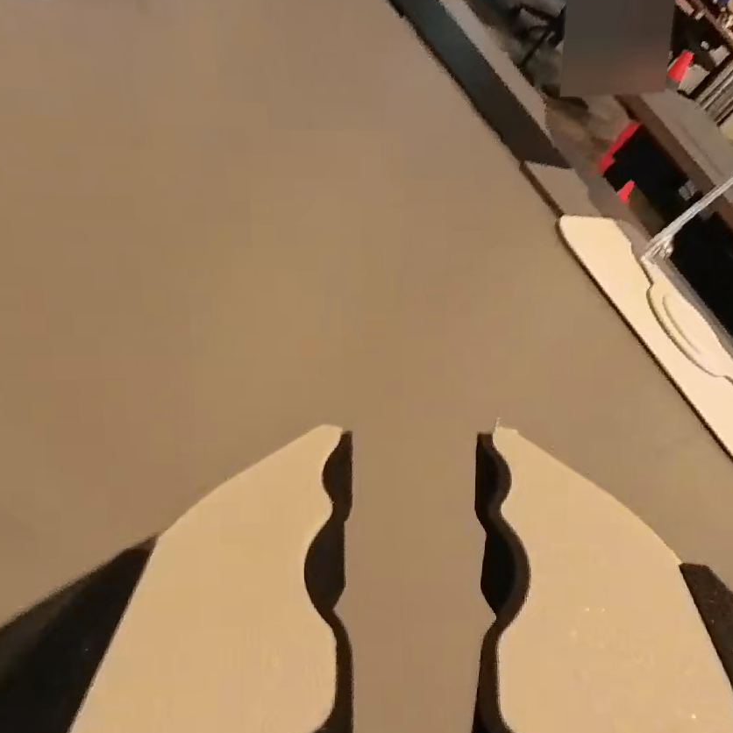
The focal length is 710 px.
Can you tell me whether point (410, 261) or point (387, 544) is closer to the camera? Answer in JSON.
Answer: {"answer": "point (387, 544)"}
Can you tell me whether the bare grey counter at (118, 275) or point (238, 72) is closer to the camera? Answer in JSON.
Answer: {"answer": "bare grey counter at (118, 275)"}
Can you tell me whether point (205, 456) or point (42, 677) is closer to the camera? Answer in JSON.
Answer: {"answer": "point (42, 677)"}
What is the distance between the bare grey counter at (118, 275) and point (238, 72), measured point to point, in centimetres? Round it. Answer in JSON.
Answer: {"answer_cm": 18}
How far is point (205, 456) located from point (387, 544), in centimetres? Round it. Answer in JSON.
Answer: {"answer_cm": 6}
